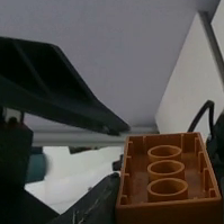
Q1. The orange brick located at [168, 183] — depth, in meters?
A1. 0.138 meters

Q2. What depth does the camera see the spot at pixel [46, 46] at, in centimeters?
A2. 24.8 centimeters

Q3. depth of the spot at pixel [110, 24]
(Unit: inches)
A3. 28.2 inches

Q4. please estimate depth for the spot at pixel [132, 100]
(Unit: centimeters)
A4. 86.0 centimeters

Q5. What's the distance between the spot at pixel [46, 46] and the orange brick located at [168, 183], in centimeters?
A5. 13.4 centimeters

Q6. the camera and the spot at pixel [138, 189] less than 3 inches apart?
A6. no

